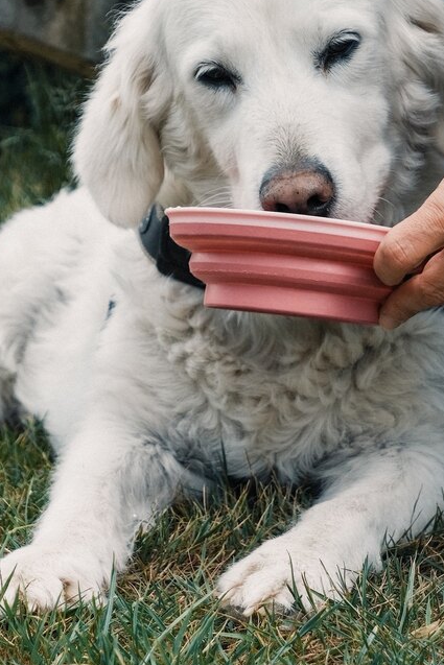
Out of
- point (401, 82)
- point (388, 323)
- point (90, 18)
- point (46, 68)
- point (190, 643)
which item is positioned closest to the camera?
point (190, 643)

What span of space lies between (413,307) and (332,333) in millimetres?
436

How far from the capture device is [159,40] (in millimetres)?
2378

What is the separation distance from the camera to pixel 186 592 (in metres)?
1.84

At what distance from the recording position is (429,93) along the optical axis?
7.62ft

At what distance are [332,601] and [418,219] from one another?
58cm

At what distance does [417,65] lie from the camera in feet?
7.55

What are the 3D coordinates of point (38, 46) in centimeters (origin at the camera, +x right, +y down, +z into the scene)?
(-61, -95, 384)

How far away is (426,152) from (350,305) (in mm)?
642

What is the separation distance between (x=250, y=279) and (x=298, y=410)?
57 centimetres

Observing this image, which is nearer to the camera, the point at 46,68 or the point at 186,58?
the point at 186,58

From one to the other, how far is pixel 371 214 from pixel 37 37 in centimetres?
210

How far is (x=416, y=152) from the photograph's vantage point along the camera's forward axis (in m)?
2.33

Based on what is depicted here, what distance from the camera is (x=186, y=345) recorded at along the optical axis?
7.71 feet

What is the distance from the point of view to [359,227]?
1758 millimetres

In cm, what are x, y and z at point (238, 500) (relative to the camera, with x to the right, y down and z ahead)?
(3, 31, 220)

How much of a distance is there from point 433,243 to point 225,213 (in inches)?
12.9

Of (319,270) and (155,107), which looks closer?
(319,270)

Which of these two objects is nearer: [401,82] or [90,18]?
[401,82]

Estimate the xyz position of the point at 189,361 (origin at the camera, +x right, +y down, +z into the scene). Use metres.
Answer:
(-0.06, 0.06, 2.34)

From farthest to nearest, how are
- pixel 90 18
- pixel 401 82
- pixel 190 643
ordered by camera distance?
pixel 90 18 > pixel 401 82 > pixel 190 643

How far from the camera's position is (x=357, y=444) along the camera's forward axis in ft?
7.46

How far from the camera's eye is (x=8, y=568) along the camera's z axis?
178 centimetres
